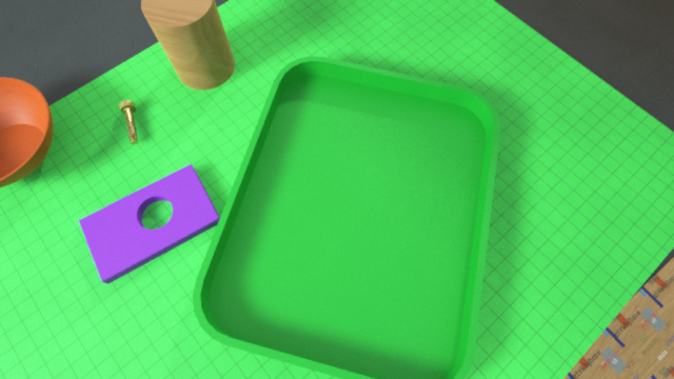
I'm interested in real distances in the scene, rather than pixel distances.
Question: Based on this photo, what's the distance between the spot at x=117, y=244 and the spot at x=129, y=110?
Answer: 11.3 centimetres

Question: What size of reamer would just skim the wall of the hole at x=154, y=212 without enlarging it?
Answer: 2.6 centimetres

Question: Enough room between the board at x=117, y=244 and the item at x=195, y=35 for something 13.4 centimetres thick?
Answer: No

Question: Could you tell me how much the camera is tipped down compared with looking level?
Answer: 67°

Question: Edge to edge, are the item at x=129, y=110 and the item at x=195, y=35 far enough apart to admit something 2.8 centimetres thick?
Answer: Yes

